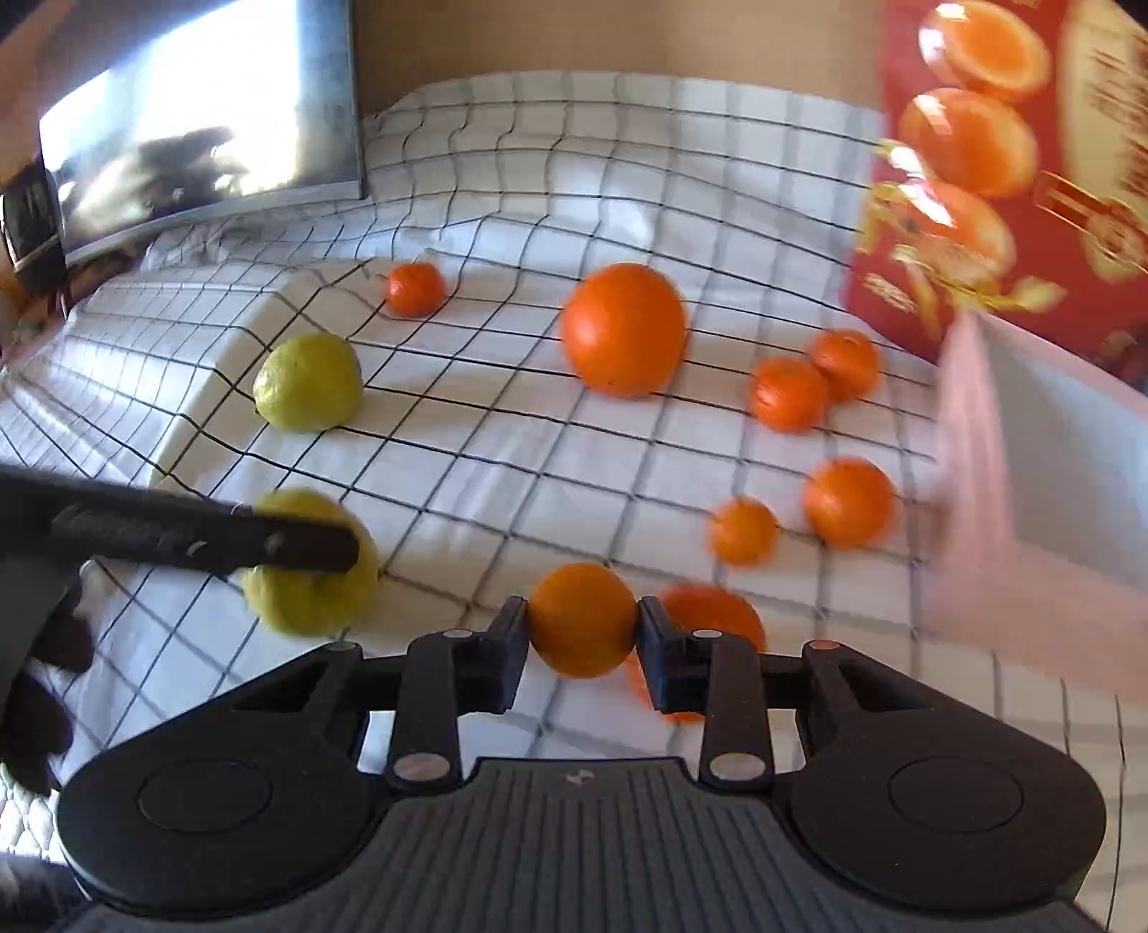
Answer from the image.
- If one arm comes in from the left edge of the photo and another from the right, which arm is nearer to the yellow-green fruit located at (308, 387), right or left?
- Left
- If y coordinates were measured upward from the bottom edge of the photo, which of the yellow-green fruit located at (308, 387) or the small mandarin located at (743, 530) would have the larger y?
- The yellow-green fruit
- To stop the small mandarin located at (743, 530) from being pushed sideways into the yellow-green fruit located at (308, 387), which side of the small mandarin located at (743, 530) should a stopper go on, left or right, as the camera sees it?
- Left
